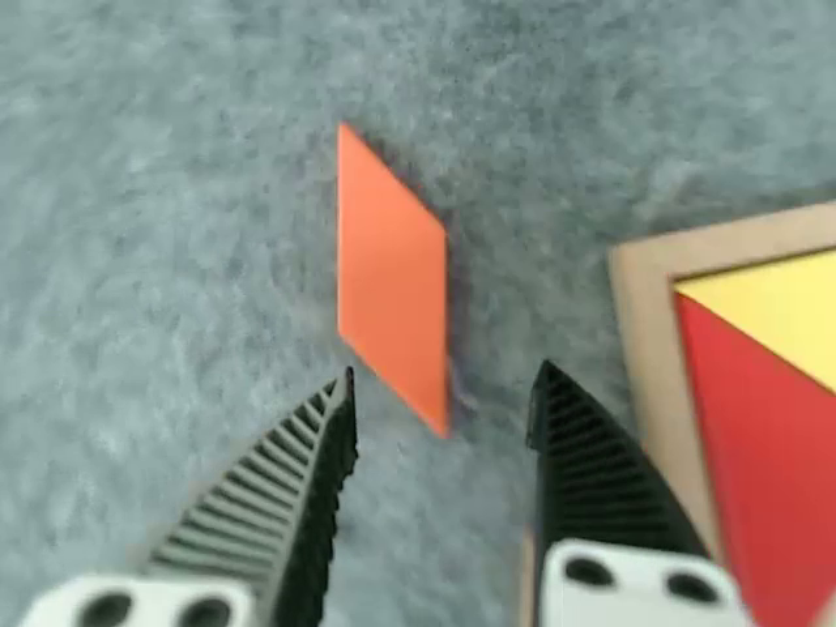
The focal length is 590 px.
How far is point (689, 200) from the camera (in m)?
0.146
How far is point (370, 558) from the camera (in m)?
0.149
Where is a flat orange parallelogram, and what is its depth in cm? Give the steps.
Location: (389, 276)
Edge pixels: (336, 281), (447, 278)
Span in the image = sqrt((447 - 336)^2 + (281 - 278)^2) = 111 px
True span: about 2.8 cm
Depth = focal length * true span / span in the image = 590 * 2.8 / 111 = 14.9 cm
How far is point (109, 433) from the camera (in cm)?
15.2
